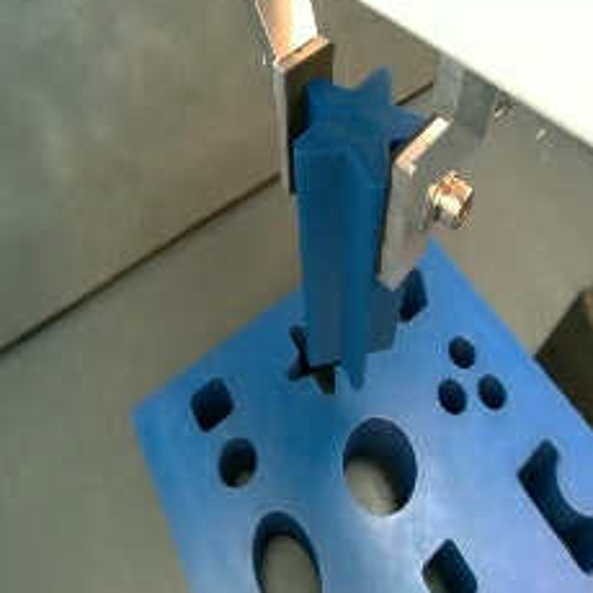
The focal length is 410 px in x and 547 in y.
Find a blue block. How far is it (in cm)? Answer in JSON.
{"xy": [509, 498], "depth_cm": 22.7}
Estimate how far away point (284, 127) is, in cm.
14.0
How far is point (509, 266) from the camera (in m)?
0.366
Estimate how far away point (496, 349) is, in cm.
26.9
